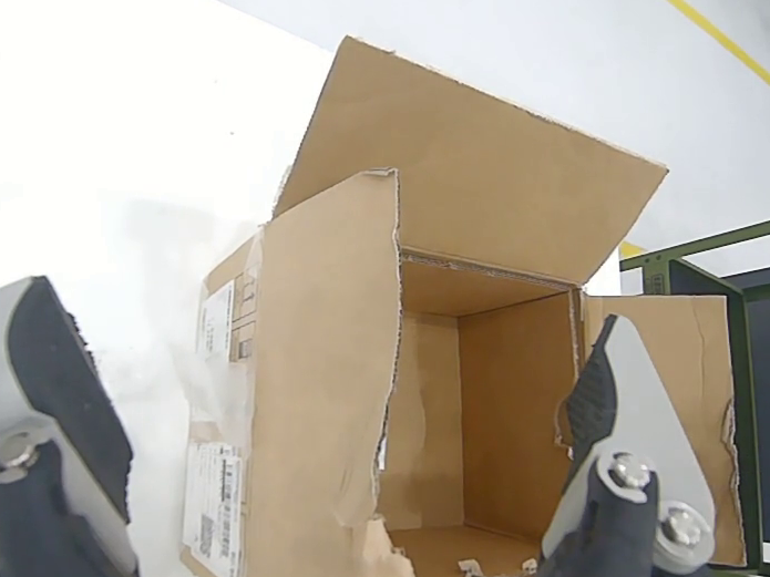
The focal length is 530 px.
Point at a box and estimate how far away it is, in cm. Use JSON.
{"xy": [392, 344], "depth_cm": 22.4}
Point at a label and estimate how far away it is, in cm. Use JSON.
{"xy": [215, 466], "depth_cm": 36.8}
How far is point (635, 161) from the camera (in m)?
0.394
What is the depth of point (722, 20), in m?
2.666
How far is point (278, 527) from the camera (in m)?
0.271
